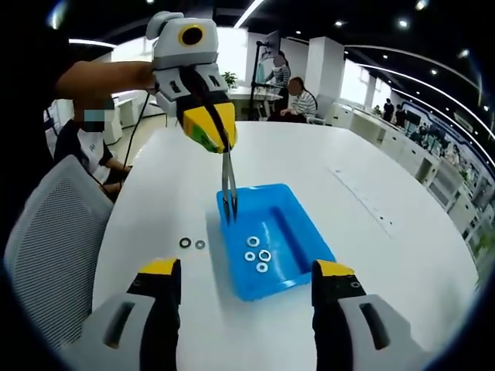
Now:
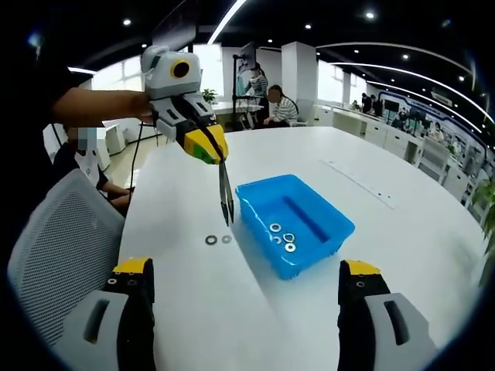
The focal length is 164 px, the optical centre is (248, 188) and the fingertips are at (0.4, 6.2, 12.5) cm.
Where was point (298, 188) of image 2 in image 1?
[287, 201]
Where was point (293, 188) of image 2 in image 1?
[283, 199]
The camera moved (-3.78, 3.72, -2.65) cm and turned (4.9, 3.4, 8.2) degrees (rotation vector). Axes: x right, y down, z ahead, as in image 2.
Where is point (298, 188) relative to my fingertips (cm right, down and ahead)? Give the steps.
Match in image 1: (287, 201)
Lens distortion: small
Corrected for the turn = (287, 201) rotated by (-4.9, -3.4, -8.2) degrees = (280, 210)
Disparity in y = 210 − 188 = 22 px
Pixels from centre = 210 − 188 = 22 px
Depth = (focal length × move down − pixels from centre × move ahead) ÷ disparity = (164 × 3.72 − 22 × (-2.65)) ÷ 22 = (610.08 − (-58.3)) ÷ 22 = 668.38 ÷ 22 = 30.4 cm
Right of the camera ≈ 9.5 cm
Down from the camera ≈ 0.0 cm
From the fingertips = (right, down, depth) − fingertips = (9.5, 0.0, 30.4) − (0.4, 6.2, 12.5) = (9.1, -6.2, 17.9) cm
Between the fingers? no
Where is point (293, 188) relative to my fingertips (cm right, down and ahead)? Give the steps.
Match in image 1: (283, 199)
Lens distortion: small
Corrected for the turn = (283, 199) rotated by (-4.9, -3.4, -8.2) degrees = (275, 209)
Disparity in y = 209 − 188 = 21 px
Pixels from centre = 209 − 188 = 21 px
Depth = (focal length × move down − pixels from centre × move ahead) ÷ disparity = (164 × 3.72 − 21 × (-2.65)) ÷ 21 = (610.08 − (-55.65)) ÷ 21 = 665.73 ÷ 21 = 31.7 cm
Right of the camera ≈ 9.0 cm
Down from the camera ≈ -0.1 cm
From the fingertips = (right, down, depth) − fingertips = (9.0, -0.1, 31.7) − (0.4, 6.2, 12.5) = (8.6, -6.3, 19.2) cm
Between the fingers? no
